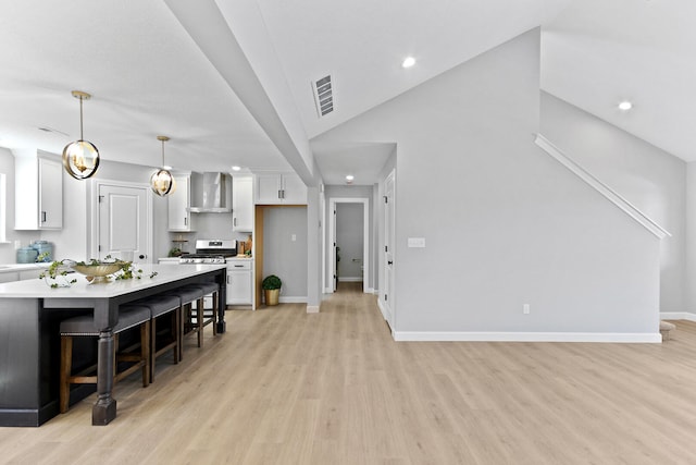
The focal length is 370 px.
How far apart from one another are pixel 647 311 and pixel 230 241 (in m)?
6.27

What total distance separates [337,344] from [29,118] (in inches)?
152

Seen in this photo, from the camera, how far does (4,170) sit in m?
4.73

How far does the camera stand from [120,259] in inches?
128

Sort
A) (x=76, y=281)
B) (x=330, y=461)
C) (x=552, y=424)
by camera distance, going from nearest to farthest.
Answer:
1. (x=330, y=461)
2. (x=552, y=424)
3. (x=76, y=281)

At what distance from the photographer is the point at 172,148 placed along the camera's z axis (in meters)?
4.69

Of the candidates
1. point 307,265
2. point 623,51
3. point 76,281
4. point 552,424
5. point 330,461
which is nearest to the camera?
point 330,461

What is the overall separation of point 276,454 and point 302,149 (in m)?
2.93

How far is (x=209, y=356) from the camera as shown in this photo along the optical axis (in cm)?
390

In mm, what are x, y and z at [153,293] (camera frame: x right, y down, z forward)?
(-1717, 539, 3232)

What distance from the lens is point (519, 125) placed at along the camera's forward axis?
14.8 ft

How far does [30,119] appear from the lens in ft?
11.6

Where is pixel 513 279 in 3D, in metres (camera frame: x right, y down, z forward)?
(2.03, 0.57, 4.46)

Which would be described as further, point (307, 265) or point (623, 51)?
point (307, 265)

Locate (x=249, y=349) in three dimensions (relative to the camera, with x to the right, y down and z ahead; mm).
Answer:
(-1118, 1322, 4152)

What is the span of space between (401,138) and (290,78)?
6.22 feet

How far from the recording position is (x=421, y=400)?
9.29ft

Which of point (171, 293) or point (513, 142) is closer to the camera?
point (171, 293)

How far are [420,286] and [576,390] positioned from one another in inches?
74.2

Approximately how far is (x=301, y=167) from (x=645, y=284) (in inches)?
174

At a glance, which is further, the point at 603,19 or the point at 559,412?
the point at 603,19

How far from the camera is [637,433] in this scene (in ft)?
7.77

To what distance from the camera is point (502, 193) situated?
177 inches
